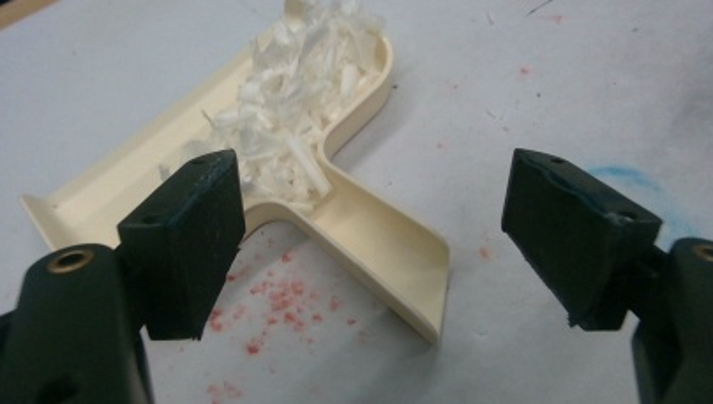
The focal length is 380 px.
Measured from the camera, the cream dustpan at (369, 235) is sixteen centimetres away.
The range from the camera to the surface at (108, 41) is twenty-six centimetres.
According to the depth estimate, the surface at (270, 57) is nineteen centimetres from the camera.
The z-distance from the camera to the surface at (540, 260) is nine centimetres.
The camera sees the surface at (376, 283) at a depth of thirteen centimetres.
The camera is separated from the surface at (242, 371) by fourteen centimetres.
